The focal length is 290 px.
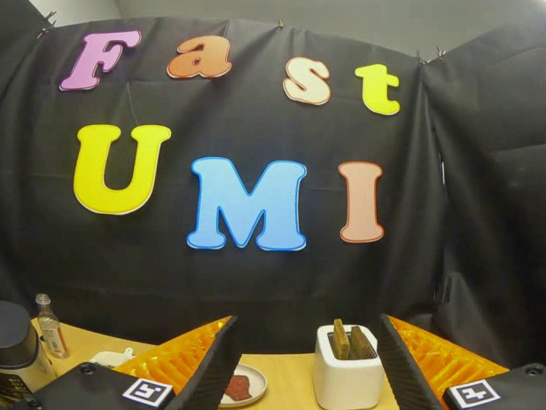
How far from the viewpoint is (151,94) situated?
2.791 feet

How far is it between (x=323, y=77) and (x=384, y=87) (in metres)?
0.285

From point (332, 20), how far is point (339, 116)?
86.2cm

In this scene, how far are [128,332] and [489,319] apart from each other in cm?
112.5

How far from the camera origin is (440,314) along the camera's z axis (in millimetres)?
787

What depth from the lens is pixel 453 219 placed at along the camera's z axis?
85.5 centimetres

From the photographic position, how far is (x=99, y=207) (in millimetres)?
756

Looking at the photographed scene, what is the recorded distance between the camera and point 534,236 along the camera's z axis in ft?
1.714

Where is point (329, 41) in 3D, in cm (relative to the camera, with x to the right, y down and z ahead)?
(22.3, -82.5, 104.7)

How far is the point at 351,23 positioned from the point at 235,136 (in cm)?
114.1

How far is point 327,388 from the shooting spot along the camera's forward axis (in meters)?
0.402

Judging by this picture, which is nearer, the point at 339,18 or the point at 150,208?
the point at 150,208

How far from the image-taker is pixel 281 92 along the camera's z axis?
94.4 centimetres

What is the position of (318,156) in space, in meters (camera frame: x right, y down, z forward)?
(0.151, -0.184, 0.931)

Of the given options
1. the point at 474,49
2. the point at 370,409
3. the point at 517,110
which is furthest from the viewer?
the point at 474,49

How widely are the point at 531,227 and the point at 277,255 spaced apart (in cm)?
76.7

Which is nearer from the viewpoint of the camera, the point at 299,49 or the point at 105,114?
the point at 105,114

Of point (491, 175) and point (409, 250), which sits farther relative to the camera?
point (409, 250)

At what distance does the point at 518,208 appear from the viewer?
0.591 m

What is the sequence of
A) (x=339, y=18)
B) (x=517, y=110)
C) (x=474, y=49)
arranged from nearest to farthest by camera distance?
(x=517, y=110) < (x=474, y=49) < (x=339, y=18)

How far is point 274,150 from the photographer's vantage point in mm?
904

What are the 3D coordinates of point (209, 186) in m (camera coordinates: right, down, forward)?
(-0.193, -0.061, 0.846)

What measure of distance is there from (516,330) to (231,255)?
0.896 meters
